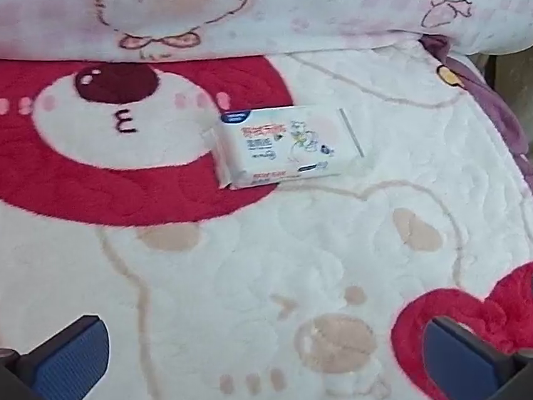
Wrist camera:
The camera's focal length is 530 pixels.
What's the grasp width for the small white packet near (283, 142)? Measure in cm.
Something like 4.7 cm.
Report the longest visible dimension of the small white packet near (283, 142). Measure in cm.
That's around 9.1 cm.
